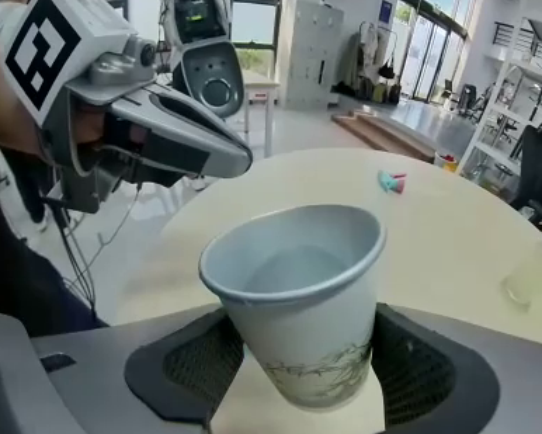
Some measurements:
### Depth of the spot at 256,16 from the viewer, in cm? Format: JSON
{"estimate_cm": 278.5}

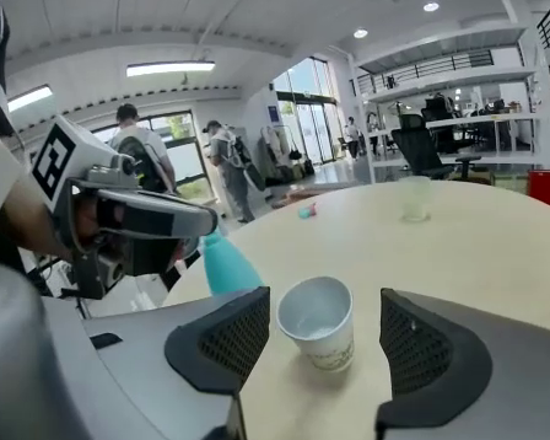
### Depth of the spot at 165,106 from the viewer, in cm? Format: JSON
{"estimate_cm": 334.1}

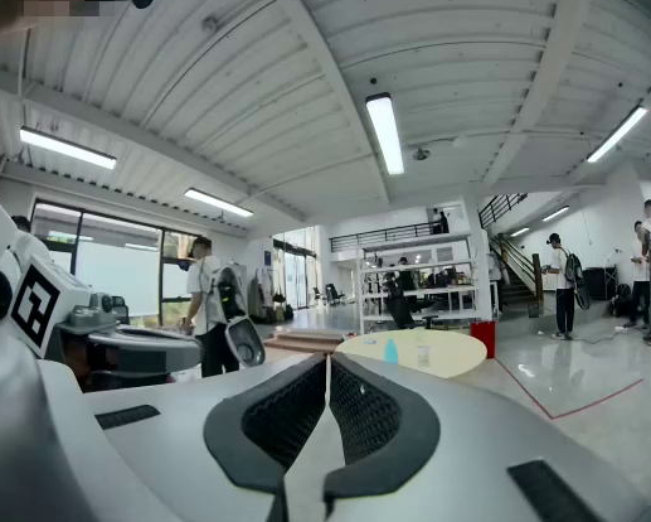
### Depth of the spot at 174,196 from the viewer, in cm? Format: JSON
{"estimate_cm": 274.5}

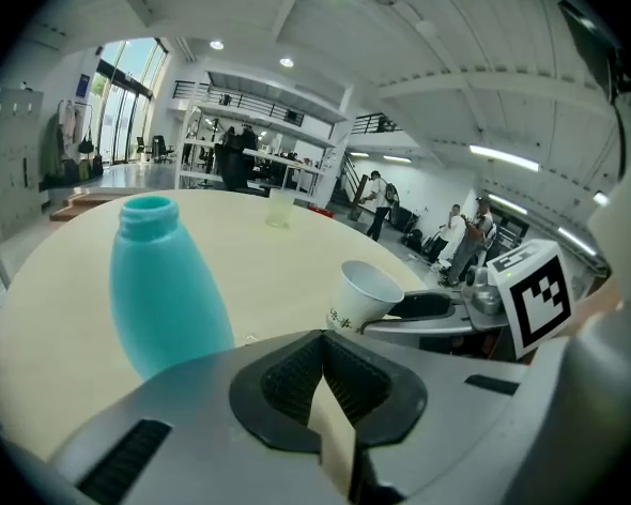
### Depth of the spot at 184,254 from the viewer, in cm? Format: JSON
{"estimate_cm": 6.4}

